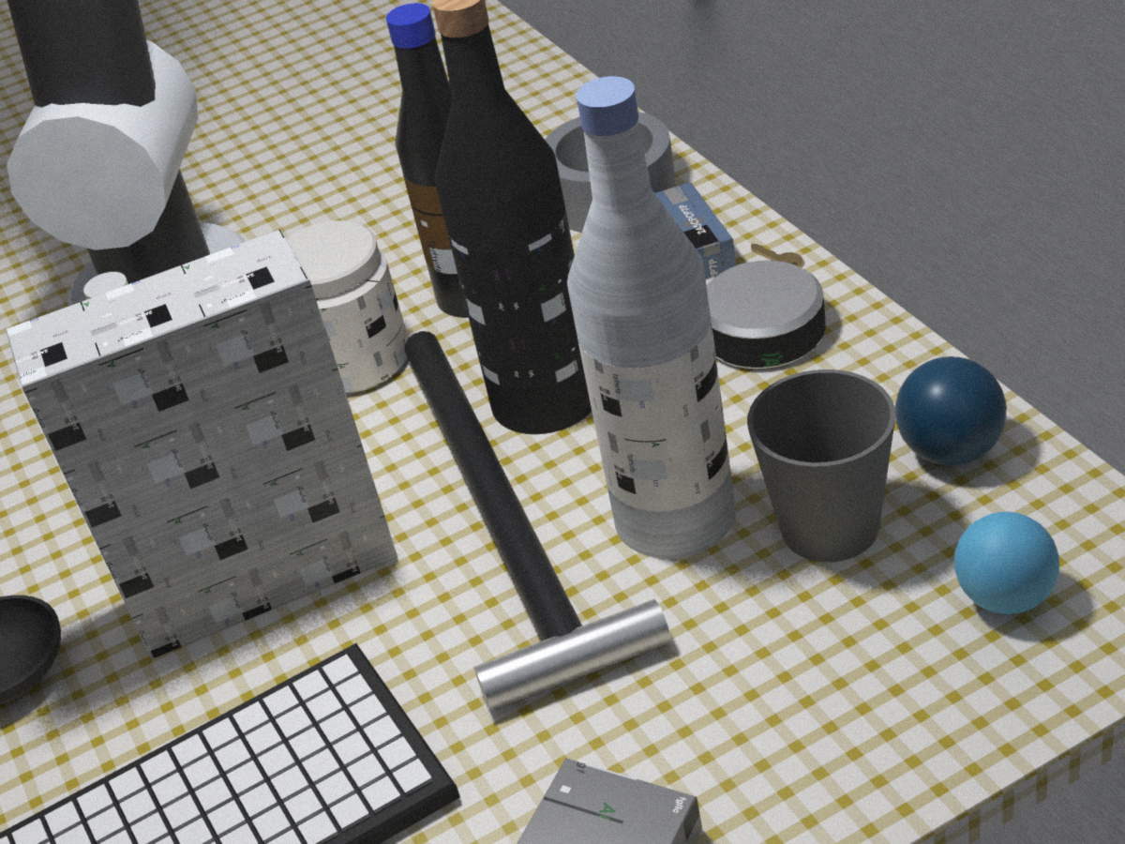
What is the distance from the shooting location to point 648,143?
1332 mm

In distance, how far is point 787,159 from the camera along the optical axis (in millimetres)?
2865

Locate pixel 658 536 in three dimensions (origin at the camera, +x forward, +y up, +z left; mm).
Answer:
(1020, -69, -58)

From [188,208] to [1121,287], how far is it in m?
1.63

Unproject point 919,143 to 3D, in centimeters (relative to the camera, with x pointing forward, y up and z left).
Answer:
(283.7, 46.4, -59.5)

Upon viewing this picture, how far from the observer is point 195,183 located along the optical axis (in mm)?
1463

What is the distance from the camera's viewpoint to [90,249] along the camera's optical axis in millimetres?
1256

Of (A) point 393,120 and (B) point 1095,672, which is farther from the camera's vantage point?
(A) point 393,120

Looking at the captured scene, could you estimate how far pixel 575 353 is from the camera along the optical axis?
1.11m

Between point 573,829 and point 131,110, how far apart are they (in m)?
0.61

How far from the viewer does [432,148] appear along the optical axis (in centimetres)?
115.9

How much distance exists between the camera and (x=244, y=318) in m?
0.93

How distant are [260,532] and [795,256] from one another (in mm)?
455

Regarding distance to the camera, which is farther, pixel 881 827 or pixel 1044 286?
pixel 1044 286

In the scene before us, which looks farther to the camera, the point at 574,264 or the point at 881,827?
the point at 574,264

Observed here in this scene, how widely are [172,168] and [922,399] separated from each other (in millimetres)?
551

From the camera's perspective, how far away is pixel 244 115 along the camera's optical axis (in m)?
1.54
